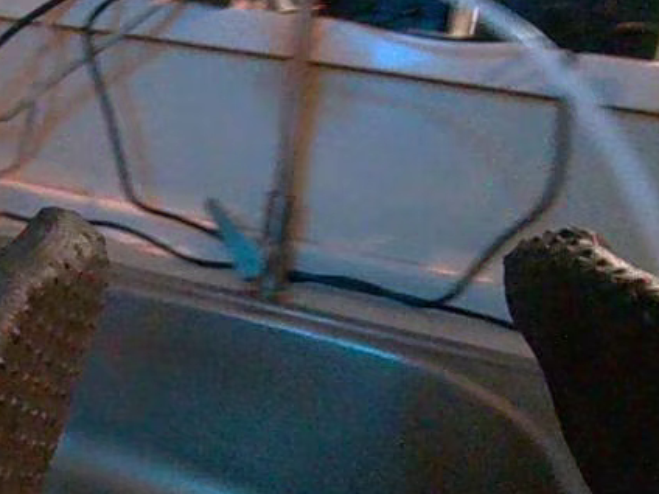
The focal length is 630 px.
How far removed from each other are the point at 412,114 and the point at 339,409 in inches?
9.31

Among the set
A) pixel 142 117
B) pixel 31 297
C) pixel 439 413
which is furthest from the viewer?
pixel 142 117

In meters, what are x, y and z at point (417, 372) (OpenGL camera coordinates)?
(0.061, -0.089, -0.453)

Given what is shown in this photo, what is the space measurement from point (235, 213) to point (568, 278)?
0.468 meters

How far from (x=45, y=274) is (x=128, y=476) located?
48.5cm

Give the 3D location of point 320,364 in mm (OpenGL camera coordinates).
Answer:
(-7, -88, -471)

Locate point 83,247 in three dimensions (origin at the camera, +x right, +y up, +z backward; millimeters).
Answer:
(-35, 0, -85)

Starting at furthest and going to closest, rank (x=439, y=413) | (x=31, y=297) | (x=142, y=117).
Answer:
(x=142, y=117) → (x=439, y=413) → (x=31, y=297)

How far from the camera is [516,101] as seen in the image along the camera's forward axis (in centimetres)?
48.0

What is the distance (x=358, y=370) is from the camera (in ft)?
1.527

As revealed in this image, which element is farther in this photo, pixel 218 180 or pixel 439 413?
pixel 218 180

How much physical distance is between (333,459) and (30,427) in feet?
1.433

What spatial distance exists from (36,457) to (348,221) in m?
0.475

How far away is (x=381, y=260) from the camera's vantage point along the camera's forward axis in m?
0.546

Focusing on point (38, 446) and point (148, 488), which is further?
point (148, 488)

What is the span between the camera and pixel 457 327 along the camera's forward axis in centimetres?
51.8

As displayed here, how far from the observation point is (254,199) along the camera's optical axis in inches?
21.00

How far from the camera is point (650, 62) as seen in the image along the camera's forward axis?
0.454m

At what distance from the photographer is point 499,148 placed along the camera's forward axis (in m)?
0.493

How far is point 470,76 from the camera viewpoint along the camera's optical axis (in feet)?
1.559

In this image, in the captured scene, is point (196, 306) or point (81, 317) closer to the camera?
point (81, 317)

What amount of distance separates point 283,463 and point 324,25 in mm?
342

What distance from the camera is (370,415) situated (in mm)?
464
